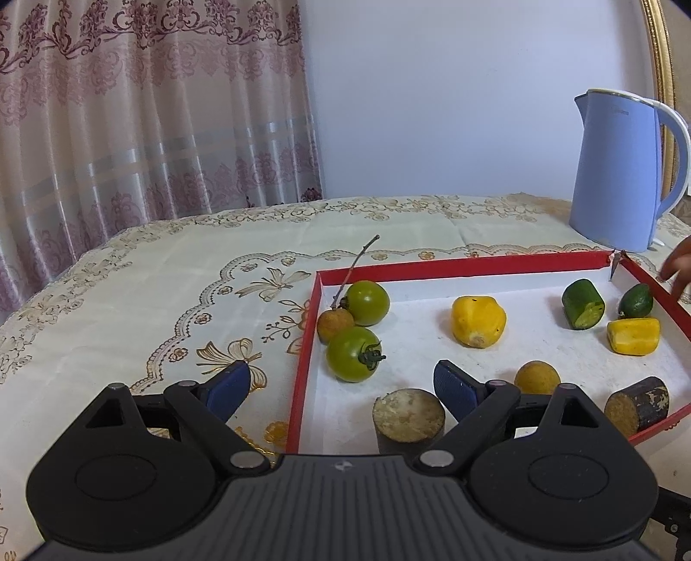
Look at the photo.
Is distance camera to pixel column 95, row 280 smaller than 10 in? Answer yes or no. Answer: no
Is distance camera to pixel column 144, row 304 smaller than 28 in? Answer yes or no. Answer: yes
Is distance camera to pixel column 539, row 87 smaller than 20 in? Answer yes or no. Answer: no
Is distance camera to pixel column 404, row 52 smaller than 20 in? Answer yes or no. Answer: no
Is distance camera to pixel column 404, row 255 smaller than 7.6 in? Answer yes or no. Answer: no
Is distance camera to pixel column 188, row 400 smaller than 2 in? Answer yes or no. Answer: no
